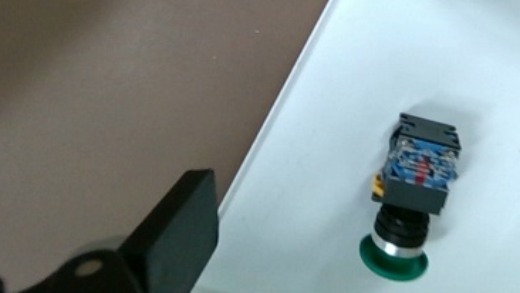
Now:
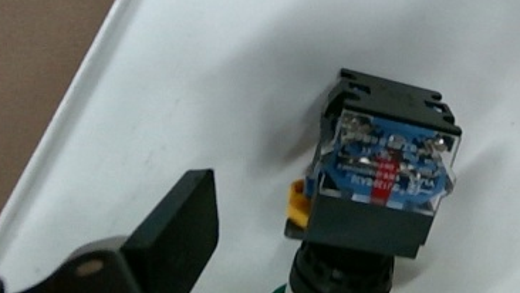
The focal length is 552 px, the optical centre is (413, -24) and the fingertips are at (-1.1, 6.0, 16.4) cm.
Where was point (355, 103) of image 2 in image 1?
[406, 131]
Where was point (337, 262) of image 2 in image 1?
[398, 215]
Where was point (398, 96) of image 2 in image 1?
[430, 128]
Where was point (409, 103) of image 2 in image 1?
[436, 132]
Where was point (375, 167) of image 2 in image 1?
[416, 165]
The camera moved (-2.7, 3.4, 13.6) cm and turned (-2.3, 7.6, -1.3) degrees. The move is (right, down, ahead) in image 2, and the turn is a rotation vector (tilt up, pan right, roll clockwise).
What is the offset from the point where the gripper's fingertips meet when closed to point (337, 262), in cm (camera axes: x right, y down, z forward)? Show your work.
Match in image 1: (398, 215)
Lens distortion: small
Without the rotation = (398, 215) rotated by (2.3, -7.6, 1.3) degrees = (320, 191)
Shift in y = 191 − 262 = -71 px
Pixels from centre = 191 − (-24) = 215 px
Depth = (focal length × move down − pixels from centre × move ahead) / shift = (552 × 3.4 − 215 × 13.6) / (-71) = (1876.8 − 2924) / (-71) = -1047.2 / (-71) = 14.7 cm
Right of the camera = (x − centre x) × depth / focal length = (337 − 413) × 14.7 / 552 = -2.0 cm
Down from the camera = (y − centre y) × depth / focal length = (262 − (-24)) × 14.7 / 552 = 7.6 cm
From the fingertips = (right, down, depth) − fingertips = (-2.0, 7.6, 14.7) − (-1.1, 6.0, 16.4) = (-0.9, 1.6, -1.7) cm
Between the fingers? maybe
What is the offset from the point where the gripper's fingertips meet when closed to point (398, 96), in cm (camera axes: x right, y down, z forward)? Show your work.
Match in image 1: (430, 128)
Lens distortion: small
Without the rotation = (430, 128) rotated by (2.3, -7.6, 1.3) degrees = (354, 105)
Shift in x = 354 − 398 = -44 px
Pixels from centre = 354 − 413 = -59 px
Depth = (focal length × move right − pixels from centre × move ahead) / shift = (552 × (-2.7) − (-59) × 13.6) / (-44) = (-1490.4 − (-802.4)) / (-44) = -688 / (-44) = 15.6 cm
Right of the camera = (x − centre x) × depth / focal length = (398 − 413) × 15.6 / 552 = -0.4 cm
Down from the camera = (y − centre y) × depth / focal length = (96 − (-24)) × 15.6 / 552 = 3.4 cm
From the fingertips = (right, down, depth) − fingertips = (-0.4, 3.4, 15.6) − (-1.1, 6.0, 16.4) = (0.7, -2.6, -0.8) cm
Between the fingers? no
